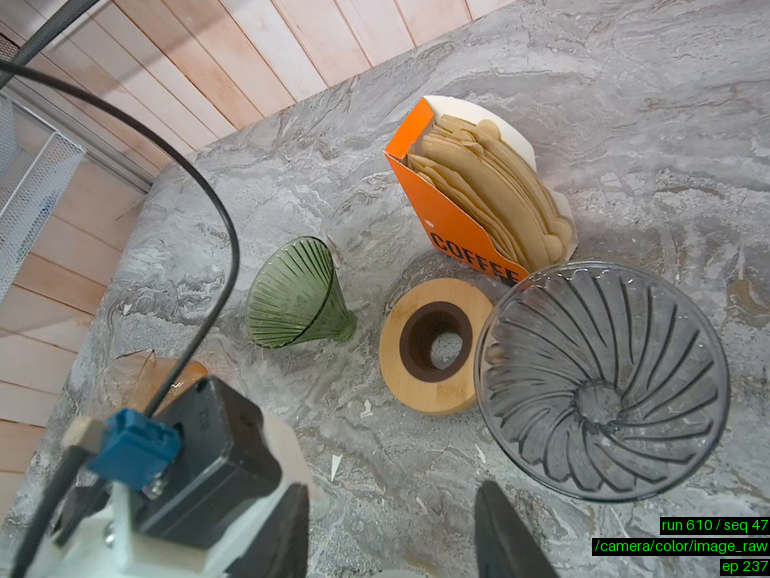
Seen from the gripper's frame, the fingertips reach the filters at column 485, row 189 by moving 7 cm to the right, 1 cm up and 21 cm forward.
